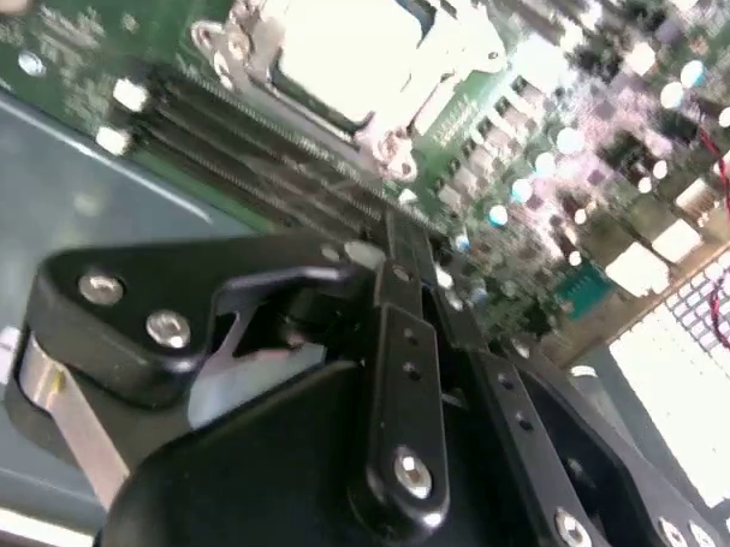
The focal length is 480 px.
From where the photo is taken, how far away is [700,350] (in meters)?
0.18

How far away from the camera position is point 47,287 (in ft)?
0.22

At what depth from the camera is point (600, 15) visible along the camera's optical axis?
17.2cm

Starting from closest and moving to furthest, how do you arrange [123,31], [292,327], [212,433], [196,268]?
[212,433] < [196,268] < [292,327] < [123,31]

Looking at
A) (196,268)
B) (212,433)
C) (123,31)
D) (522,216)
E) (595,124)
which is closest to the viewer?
(212,433)

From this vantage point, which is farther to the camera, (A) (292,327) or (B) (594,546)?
(A) (292,327)

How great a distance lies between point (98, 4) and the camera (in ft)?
0.56

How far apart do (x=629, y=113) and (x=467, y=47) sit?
7.5cm

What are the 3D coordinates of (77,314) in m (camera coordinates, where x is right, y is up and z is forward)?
(-0.041, -0.006, 0.067)

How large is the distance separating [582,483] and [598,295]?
15.8 centimetres

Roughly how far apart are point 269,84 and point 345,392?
141 mm

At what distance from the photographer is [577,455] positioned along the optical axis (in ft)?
0.31

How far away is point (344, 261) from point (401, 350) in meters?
0.03

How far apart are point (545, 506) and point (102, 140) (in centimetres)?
19.0

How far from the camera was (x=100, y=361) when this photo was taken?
0.07 meters

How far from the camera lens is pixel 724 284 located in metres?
0.18

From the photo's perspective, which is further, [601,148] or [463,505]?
[601,148]

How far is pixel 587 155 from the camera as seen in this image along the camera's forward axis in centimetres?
20.4

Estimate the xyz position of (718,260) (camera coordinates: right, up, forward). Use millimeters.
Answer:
(142, 5, 191)

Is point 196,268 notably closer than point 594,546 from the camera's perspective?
No

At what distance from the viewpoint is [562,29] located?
0.17 meters

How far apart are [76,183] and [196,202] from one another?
4.8 centimetres

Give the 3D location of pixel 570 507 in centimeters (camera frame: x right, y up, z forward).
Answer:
(3.0, -3.4, 6.9)
